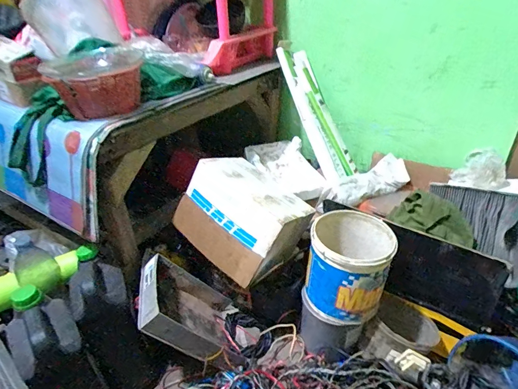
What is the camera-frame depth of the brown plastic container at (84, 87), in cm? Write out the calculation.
Edges: (42, 80), (143, 59)
Actual span across the view ~ 22.8 cm
Span in the image = sqrt((143 - 42)**2 + (80 - 59)**2) = 103 px
Focal length ~ 350 px
Depth = focal length * actual span / span in the image = 350 * 22.8 / 103 = 77.5 cm
